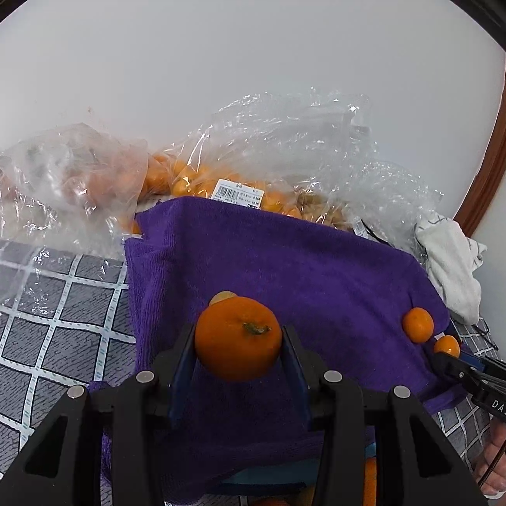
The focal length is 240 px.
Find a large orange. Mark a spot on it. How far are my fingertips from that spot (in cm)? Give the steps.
Where the fingertips would meet: at (238, 332), depth ≈ 13.1 cm
Large orange: at (236, 332), depth ≈ 10.1 cm
Ahead = object depth - fingertip depth = 10.1 - 13.1 = -3.0 cm
Right of the fingertips ≈ -0.1 cm
Down from the fingertips ≈ -0.8 cm
Distance = √(ahead² + right² + down²) = √((-3.0)² + (-0.1)² + (-0.8)²) = 3.1 cm
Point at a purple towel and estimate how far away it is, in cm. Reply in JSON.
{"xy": [344, 290], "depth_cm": 23.2}
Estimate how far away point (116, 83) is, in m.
0.229
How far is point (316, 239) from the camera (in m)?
0.249
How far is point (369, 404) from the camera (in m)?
0.064
